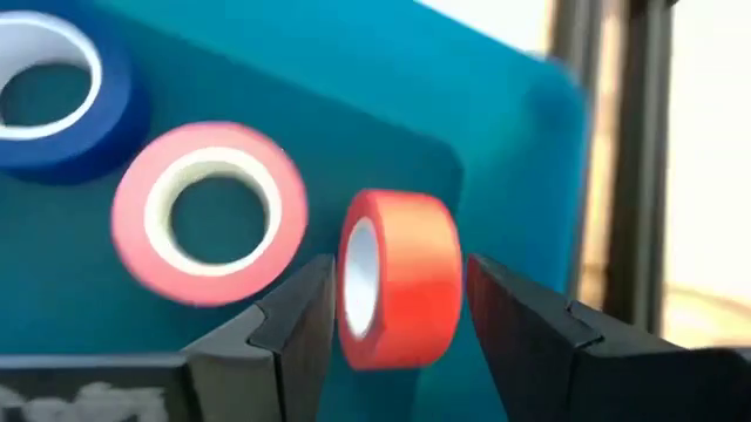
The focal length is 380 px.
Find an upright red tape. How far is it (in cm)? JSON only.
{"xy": [399, 276], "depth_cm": 10.4}
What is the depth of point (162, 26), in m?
0.153
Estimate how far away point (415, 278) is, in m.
0.105
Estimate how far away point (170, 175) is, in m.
0.126
